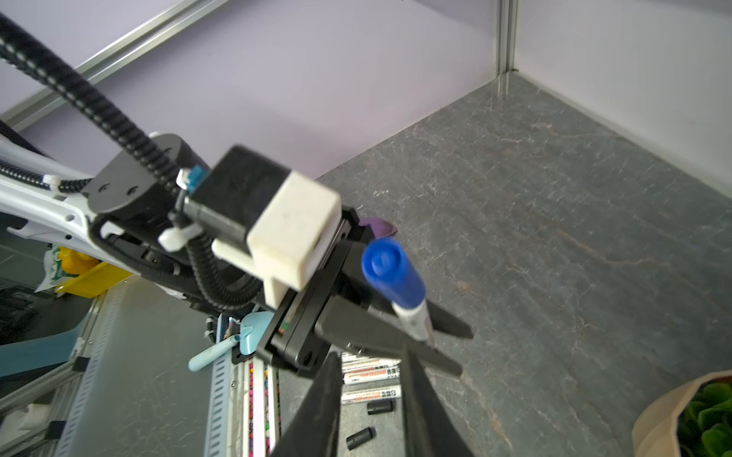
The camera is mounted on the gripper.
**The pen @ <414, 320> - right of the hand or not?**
Yes.

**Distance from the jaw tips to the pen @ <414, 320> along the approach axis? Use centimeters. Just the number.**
2.3

